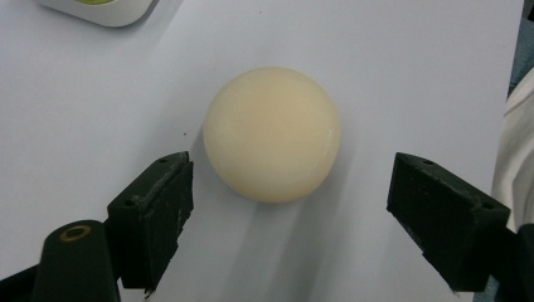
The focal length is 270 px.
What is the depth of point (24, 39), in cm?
18.4
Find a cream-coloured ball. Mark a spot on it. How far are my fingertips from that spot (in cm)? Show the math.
Where the fingertips would meet: pixel (290, 169), depth: about 11.4 cm
Cream-coloured ball: pixel (273, 131), depth: about 12.1 cm
Ahead = object depth - fingertip depth = 12.1 - 11.4 = 0.7 cm
Right of the fingertips: about -0.7 cm
Down from the fingertips: about -1.6 cm
Total distance = sqrt(ahead^2 + right^2 + down^2) = sqrt(0.7^2 + (-0.7)^2 + (-1.6)^2) = 1.9 cm
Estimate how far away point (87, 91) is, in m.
0.17
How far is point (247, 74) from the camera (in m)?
0.13
